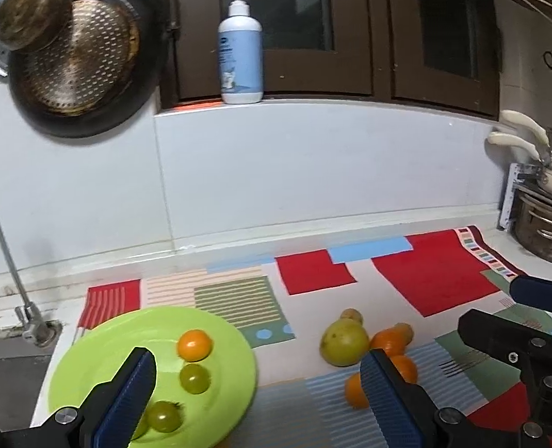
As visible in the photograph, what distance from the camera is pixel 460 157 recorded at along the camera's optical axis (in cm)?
56.0

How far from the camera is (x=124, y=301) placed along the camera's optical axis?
15.83 inches

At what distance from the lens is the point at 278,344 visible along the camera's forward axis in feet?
1.099

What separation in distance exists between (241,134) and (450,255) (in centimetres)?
40.6

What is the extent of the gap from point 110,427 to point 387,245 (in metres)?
0.518

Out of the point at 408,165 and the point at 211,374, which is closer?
the point at 211,374

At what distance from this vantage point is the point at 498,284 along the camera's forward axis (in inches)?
16.69

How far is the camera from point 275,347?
0.331m

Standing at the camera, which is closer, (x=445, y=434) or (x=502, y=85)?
(x=445, y=434)

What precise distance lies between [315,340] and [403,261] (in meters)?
0.235

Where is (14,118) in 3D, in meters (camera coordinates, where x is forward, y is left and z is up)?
(0.320, 0.364, 0.169)

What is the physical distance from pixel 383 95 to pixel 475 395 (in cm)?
51.0

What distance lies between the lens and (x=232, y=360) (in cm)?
29.4

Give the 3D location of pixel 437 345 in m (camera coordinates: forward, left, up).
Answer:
(0.319, -0.193, -0.135)

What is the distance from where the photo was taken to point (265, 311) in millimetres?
390

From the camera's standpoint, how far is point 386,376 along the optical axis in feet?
0.292

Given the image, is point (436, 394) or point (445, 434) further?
point (436, 394)

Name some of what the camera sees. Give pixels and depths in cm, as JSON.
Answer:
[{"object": "soap bottle", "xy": [241, 47], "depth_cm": 39.4}, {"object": "large green fruit", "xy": [343, 342], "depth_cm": 28.5}, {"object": "green plate", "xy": [97, 357], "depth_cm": 29.4}]
